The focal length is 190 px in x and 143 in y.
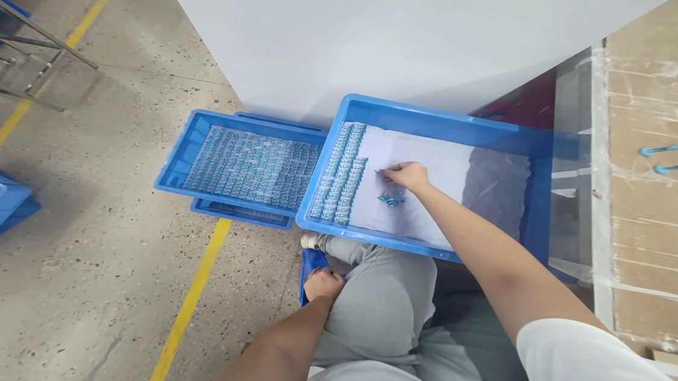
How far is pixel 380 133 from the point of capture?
54.9 centimetres

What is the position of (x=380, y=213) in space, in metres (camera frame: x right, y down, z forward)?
(0.103, 0.077, 0.524)

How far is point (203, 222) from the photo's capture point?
35.98 inches

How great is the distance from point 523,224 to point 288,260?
906 mm

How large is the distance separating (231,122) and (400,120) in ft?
2.089

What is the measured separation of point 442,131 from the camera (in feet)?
1.853

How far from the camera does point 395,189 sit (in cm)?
54.7

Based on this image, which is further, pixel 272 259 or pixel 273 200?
pixel 272 259

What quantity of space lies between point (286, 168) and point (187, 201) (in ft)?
2.189

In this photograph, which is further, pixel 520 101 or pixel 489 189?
pixel 520 101

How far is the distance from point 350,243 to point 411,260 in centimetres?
18.6

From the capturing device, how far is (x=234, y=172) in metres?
0.720

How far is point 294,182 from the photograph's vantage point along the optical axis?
75.5 cm

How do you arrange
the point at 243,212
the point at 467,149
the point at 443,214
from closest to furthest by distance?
the point at 443,214 → the point at 467,149 → the point at 243,212

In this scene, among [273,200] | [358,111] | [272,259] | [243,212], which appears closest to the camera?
[358,111]

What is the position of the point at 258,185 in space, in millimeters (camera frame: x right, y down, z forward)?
(-336, -25, 730)

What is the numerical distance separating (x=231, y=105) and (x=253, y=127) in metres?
0.509

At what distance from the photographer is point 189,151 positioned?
0.668 meters

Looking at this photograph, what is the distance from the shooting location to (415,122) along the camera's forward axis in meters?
0.538

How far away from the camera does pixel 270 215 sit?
0.840m

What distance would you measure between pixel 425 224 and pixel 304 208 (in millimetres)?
349

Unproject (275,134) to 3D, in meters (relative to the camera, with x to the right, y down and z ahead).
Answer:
(-0.275, -0.313, 0.754)
